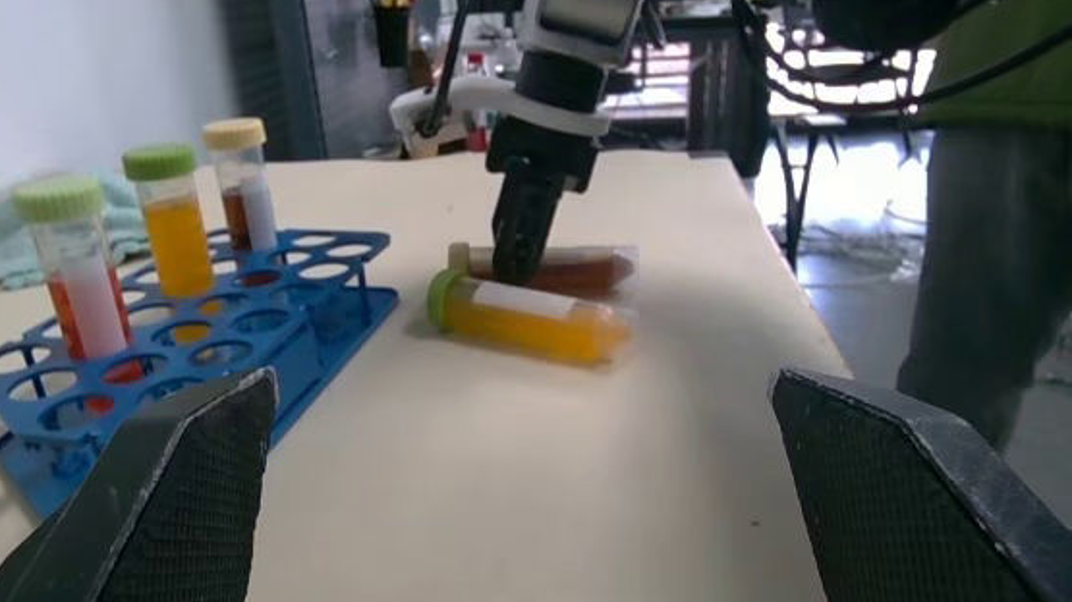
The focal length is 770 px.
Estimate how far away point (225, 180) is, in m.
0.438
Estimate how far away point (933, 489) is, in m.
0.068
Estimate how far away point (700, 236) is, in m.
0.559
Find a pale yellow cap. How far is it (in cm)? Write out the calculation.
Position in the image: (246, 132)
Opposite edges: (203, 134), (265, 134)
Span in the image = 265 - 203 = 62 px
Actual span ~ 3.4 cm
Distance = focal length * actual span / span in the image = 770 * 3.4 / 62 = 42.2 cm
